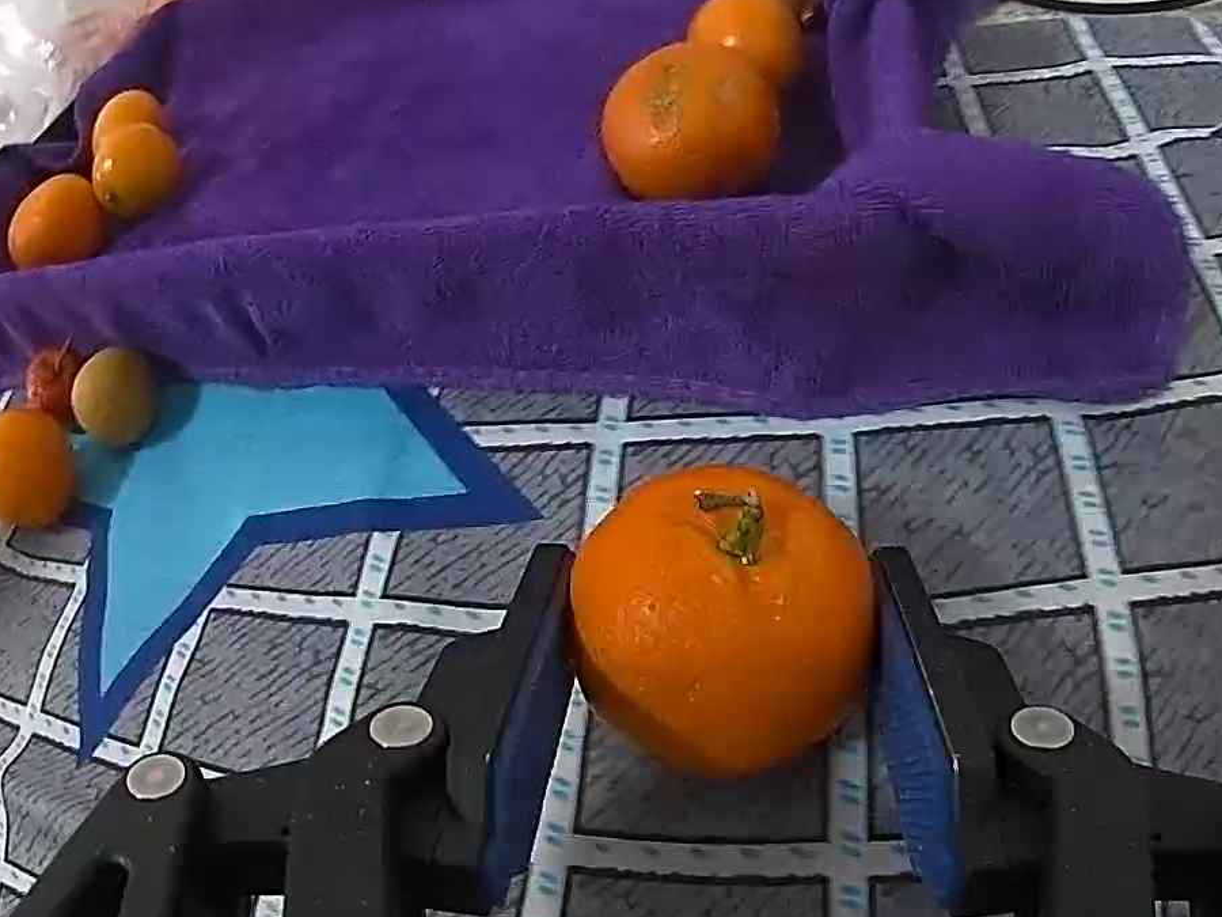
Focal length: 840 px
<question>Drag the purple towel at column 399, row 200 horizontally toward the nearest side edge of the frame. Which of its sides is at the back, right or left?</question>
<answer>right</answer>
<question>Which piece, left or right, would the bigger mandarin at column 723, row 622 land in if the picture were sliced top to bottom at a point between the bigger mandarin at column 723, row 622 and the blue star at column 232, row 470?</question>
<answer>right</answer>
<question>Suppose a bug flipped the camera feed horizontally. Would the bigger mandarin at column 723, row 622 then show up to the left or right of the blue star?</question>
<answer>left</answer>
<question>If the bigger mandarin at column 723, row 622 were moved to exactly where the blue star is, would it look smaller in the photo?</question>
<answer>yes</answer>
